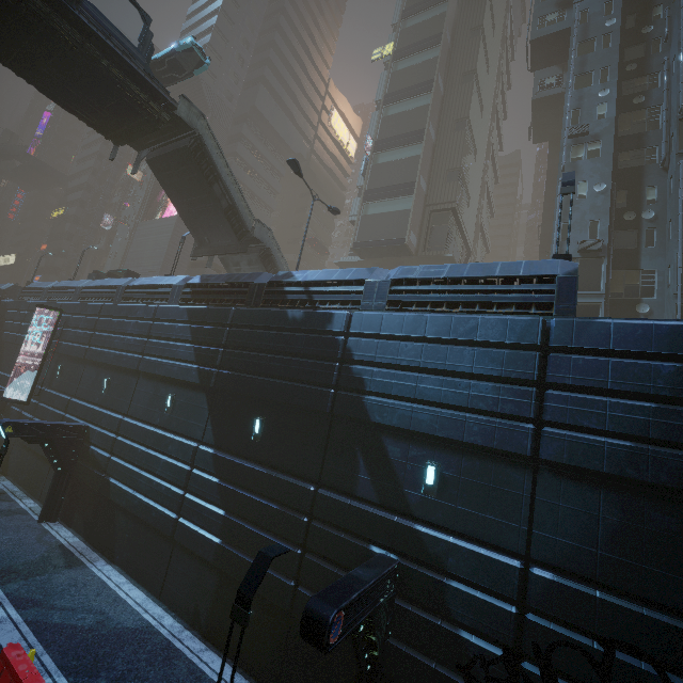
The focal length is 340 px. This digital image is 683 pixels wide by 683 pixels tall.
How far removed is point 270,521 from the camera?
11414mm

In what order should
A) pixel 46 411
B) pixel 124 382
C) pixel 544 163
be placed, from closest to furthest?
1. pixel 124 382
2. pixel 46 411
3. pixel 544 163

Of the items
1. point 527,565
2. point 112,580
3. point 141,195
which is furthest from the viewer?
point 141,195

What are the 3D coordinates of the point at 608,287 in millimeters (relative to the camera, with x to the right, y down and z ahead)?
(16684, -3363, 21312)

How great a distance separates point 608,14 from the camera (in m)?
25.1

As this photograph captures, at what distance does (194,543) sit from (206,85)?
5219 centimetres

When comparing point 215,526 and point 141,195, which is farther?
point 141,195

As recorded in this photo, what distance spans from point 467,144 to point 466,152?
2.85 ft

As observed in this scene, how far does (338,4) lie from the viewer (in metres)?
60.2

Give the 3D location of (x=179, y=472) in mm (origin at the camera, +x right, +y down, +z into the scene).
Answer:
(-6695, 5413, 14141)

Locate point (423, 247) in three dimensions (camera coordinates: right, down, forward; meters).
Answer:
(8.05, -9.32, 33.69)

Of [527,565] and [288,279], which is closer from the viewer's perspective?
[527,565]

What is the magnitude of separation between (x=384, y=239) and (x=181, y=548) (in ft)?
92.8

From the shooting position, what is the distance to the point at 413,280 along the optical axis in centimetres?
1178

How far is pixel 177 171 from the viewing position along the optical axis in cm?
1989

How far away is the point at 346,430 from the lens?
11.2 meters

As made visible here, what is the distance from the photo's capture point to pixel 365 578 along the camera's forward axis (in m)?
7.73

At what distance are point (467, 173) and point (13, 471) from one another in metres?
45.7

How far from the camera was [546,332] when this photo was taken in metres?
9.23

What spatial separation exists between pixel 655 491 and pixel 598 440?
1.36 meters

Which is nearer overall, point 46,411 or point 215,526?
point 215,526

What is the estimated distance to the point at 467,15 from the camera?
38656mm

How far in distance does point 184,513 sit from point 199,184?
1729 centimetres
